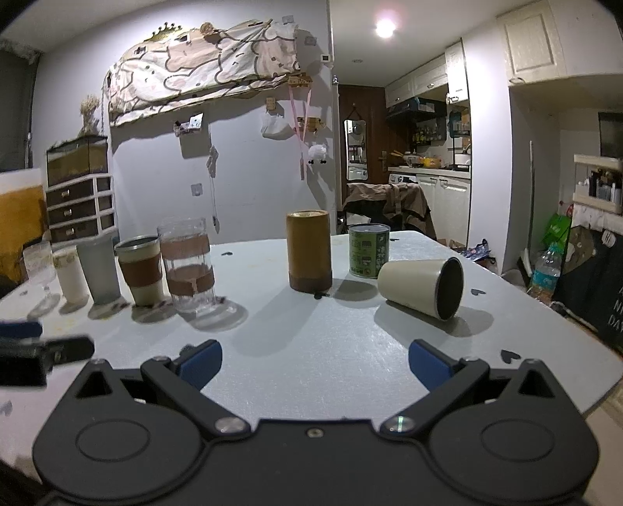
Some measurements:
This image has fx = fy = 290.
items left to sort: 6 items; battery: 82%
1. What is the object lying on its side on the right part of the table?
It is a cream-coloured cup with a dark rim.
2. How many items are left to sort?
There are 6 items left to sort.
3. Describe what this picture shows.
A black gripper with blue pads faces a white table holding several cups and containers, with a home kitchen area in the background.
4. How far away does the point at x=232, y=74 sit from the point where this was shot?
1016 millimeters.
5. What's the spatial distance between the cup seen at x=423, y=287 and the point seen at x=369, y=250?
160 millimeters.
6. I want to know how far the canister seen at x=308, y=251 is from the point at x=182, y=108.
1113 millimeters.
